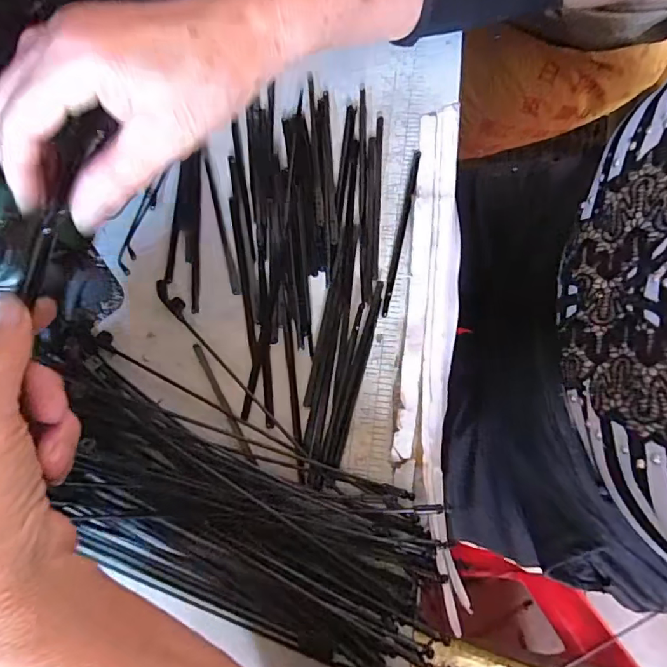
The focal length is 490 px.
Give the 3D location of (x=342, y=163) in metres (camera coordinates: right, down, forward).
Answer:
(0.005, -0.099, 0.279)

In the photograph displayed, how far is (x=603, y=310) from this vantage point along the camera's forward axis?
240mm

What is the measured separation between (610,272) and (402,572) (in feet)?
0.566

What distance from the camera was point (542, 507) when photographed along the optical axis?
351mm

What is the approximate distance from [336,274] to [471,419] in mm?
196

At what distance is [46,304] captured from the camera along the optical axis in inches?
8.42

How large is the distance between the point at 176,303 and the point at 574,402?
0.721 ft

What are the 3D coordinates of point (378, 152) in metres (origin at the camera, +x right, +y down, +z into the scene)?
(0.027, -0.107, 0.282)

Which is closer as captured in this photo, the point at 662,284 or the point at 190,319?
the point at 662,284

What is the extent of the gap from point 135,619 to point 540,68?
681 mm

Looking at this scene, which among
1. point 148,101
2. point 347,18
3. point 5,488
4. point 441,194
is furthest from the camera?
point 441,194

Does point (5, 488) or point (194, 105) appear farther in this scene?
point (194, 105)

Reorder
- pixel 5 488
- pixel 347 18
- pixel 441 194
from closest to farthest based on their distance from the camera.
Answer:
pixel 5 488
pixel 347 18
pixel 441 194

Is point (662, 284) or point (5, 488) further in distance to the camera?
point (662, 284)

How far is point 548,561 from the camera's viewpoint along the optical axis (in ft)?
1.103

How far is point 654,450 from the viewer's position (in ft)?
0.666

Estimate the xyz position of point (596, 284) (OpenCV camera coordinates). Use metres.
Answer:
(0.133, -0.026, 0.246)

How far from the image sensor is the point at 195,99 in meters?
0.204

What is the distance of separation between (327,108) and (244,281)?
0.118 m

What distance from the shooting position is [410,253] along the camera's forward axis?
267 mm

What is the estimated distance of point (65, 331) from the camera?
10.81 inches

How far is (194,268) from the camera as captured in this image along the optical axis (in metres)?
0.278

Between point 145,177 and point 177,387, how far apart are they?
0.109 m
